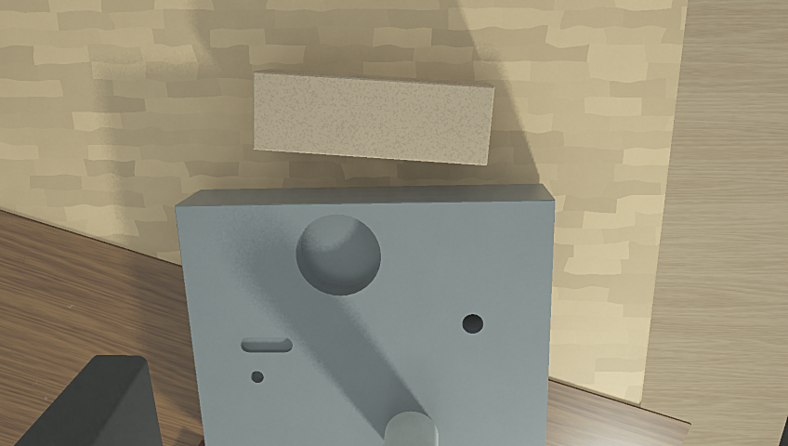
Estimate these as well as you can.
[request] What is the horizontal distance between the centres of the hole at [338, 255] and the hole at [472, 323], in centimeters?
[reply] 9
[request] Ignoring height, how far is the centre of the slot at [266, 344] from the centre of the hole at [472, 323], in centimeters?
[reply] 12
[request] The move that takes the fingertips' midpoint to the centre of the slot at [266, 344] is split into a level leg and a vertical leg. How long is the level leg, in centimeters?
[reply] 15
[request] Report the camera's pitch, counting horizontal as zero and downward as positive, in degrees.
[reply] 74
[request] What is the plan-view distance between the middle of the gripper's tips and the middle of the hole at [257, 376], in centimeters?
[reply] 17
